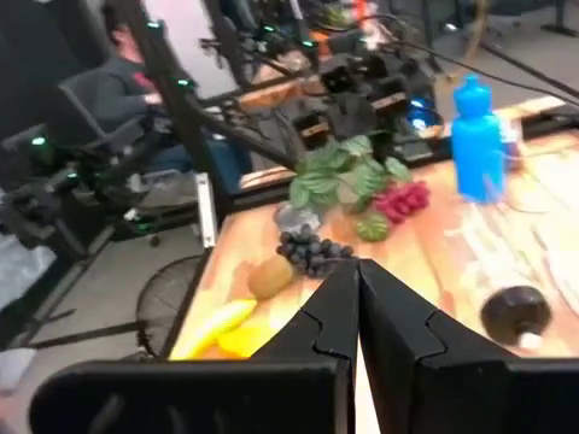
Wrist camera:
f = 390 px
is pixel (469, 305) behind pixel (186, 118) depth-wise
1. Yes 2. No
Answer:
2. No
is pixel (92, 333) behind pixel (175, 321) depth-wise
1. Yes 2. No
Answer:
1. Yes
is pixel (352, 70) behind pixel (439, 28) depth-wise
1. Yes 2. No
Answer:
2. No
what is distance of pixel (496, 338) to the camera
1. 39 cm 2. 20 cm
Answer:
1. 39 cm
From pixel (496, 338), how far is pixel (439, 28)?
1. 70 cm 2. 134 cm 3. 255 cm 4. 487 cm
Answer:
4. 487 cm
How far apart, point to point, are pixel (352, 70) and pixel (469, 305)?
1. 37 cm 2. 53 cm
Answer:
1. 37 cm
What's the as-the-crow-flies distance from pixel (186, 118) to pixel (92, 333)?
1. 166 cm 2. 304 cm
Answer:
1. 166 cm
